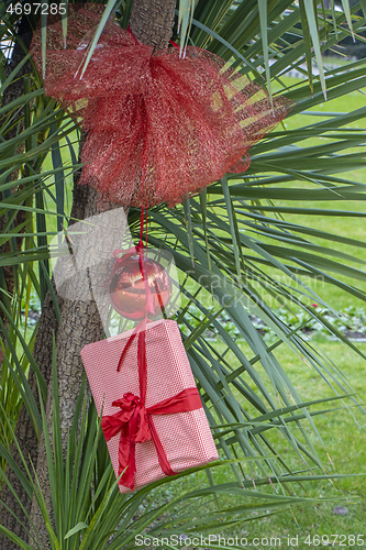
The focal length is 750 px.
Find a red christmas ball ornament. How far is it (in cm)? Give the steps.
Position in the image: (136, 287)
Edges: (115, 264), (161, 314)
Size in the image = √((161 − 115)² + (314 − 264)²) = 68 px
Physical size ≈ 12.3 cm
Distance from the camera = focal length × physical size ÷ size in the image = 750 × 12.3 ÷ 68 = 135.7 cm
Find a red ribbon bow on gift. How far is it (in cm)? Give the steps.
Position in the image: (143, 419)
Edges: (123, 484), (144, 330)
Size in the image = √((144 − 123)² + (484 − 330)²) = 155 px
Physical size ≈ 28.2 cm
Distance from the camera = focal length × physical size ÷ size in the image = 750 × 28.2 ÷ 155 = 136.5 cm
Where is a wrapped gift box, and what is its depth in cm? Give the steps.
Position in the image: (158, 388)
Edges: (123, 333), (183, 470)
Size in the image = √((183 − 123)² + (470 − 333)²) = 150 px
Physical size ≈ 26.8 cm
Distance from the camera = focal length × physical size ÷ size in the image = 750 × 26.8 ÷ 150 = 134.0 cm
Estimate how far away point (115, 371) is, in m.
1.395
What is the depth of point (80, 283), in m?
1.520
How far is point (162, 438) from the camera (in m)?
1.365
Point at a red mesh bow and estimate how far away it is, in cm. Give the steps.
Position in the image: (152, 112)
Edges: (31, 51), (248, 158)
Size in the image = √((248 − 31)² + (158 − 51)²) = 242 px
Physical size ≈ 43.8 cm
Distance from the camera = focal length × physical size ÷ size in the image = 750 × 43.8 ÷ 242 = 135.7 cm
